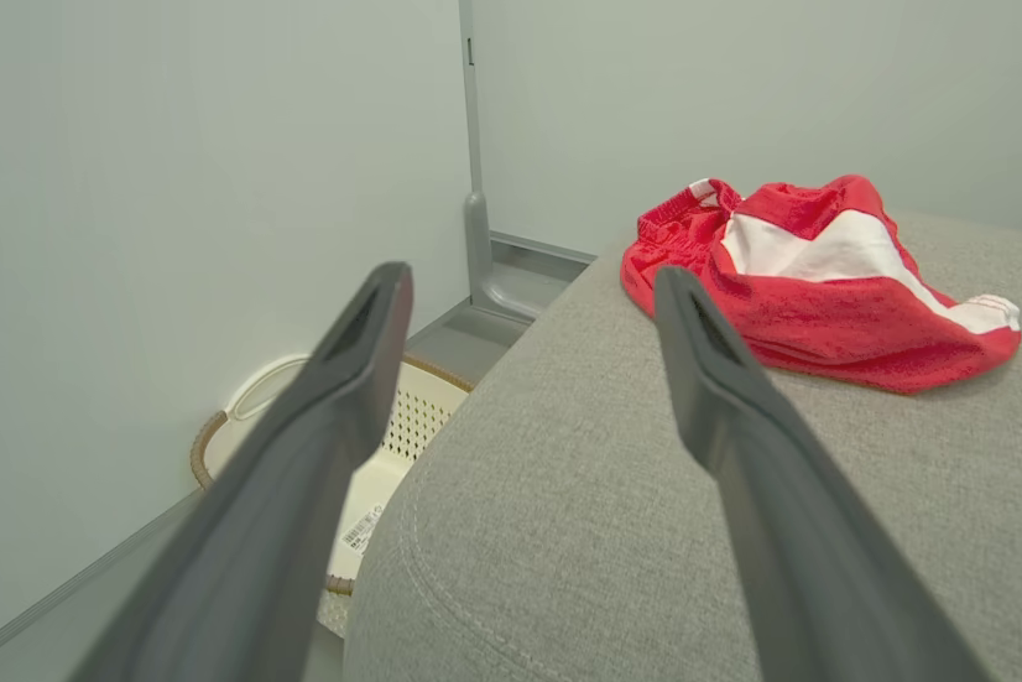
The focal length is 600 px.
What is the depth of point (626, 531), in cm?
26.2
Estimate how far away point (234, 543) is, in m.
0.060
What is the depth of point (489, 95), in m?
1.031
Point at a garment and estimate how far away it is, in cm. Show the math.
Location: (796, 256)
Endpoints: (806, 372), (847, 175)
Size in the image = sqrt((847 - 806)**2 + (372 - 175)**2) = 201 px
Actual size ~ 11.8 cm
Distance = focal length * actual size / size in the image = 600 * 11.8 / 201 = 35.2 cm
